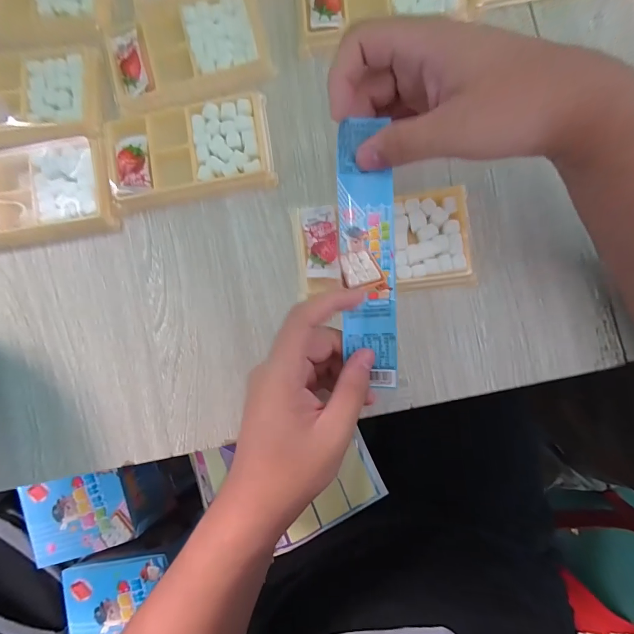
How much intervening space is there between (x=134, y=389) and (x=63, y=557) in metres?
0.48

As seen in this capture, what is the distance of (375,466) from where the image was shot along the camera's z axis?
0.43m

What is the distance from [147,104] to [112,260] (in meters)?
0.13

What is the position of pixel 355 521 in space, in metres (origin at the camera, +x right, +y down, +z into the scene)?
(0.047, 0.244, 0.389)

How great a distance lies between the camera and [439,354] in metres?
0.26

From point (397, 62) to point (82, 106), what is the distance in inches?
11.04

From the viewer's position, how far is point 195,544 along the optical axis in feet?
0.73

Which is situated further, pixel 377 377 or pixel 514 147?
pixel 377 377

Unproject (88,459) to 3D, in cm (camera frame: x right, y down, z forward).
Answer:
(-19.1, 12.2, 29.5)

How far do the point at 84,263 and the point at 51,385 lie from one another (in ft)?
0.36

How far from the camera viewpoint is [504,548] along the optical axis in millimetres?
350

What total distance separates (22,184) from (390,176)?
1.032ft

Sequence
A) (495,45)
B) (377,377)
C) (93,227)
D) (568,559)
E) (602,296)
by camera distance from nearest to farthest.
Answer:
(495,45) < (377,377) < (602,296) < (93,227) < (568,559)

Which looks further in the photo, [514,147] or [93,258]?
[93,258]

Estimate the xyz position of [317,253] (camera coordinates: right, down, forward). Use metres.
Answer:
(0.002, -0.047, 0.276)

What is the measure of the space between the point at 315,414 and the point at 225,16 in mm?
337

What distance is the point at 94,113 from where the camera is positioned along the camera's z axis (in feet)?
1.07

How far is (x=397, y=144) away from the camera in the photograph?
0.20 m

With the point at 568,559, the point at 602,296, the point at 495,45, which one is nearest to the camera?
the point at 495,45

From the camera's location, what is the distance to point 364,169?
22.1 centimetres

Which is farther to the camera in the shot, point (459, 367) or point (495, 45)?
point (459, 367)

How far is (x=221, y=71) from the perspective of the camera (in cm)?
31.0

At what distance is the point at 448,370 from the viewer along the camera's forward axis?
0.854ft
